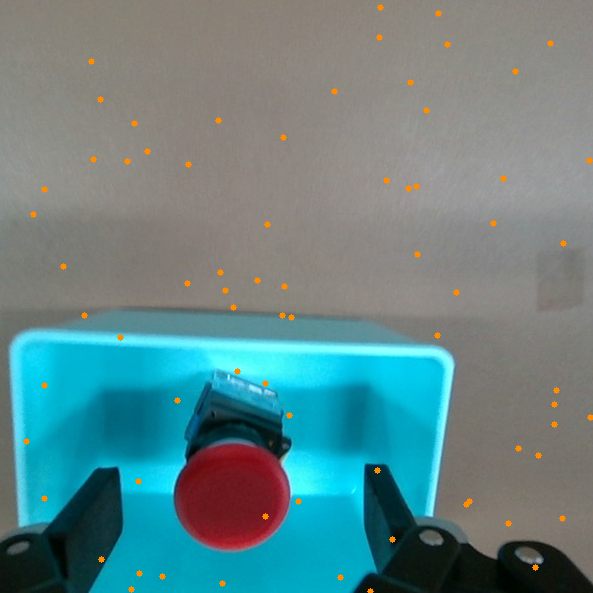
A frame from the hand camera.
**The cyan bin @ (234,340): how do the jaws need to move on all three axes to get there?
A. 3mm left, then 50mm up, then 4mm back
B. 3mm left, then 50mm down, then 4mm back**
A. 3mm left, then 50mm up, then 4mm back

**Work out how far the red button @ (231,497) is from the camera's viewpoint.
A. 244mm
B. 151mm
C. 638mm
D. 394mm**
B. 151mm

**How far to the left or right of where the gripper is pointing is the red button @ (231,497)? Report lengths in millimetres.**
3mm left

